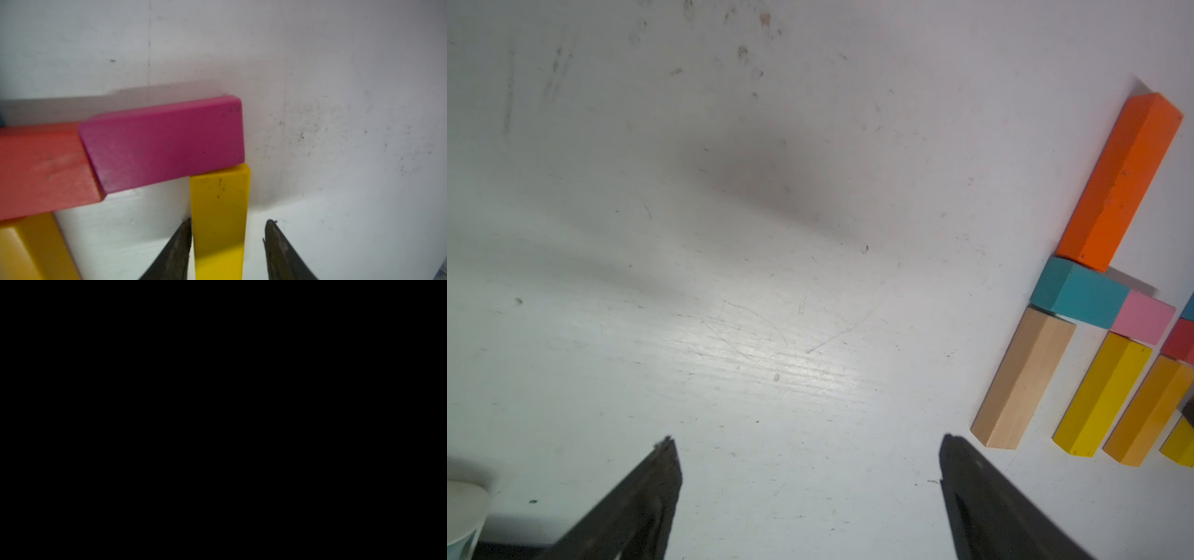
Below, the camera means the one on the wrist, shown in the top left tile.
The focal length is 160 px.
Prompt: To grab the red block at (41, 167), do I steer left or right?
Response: left

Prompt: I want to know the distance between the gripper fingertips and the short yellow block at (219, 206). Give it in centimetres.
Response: 3.1 cm

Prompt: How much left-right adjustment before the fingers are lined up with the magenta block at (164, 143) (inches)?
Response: 0.9 in left

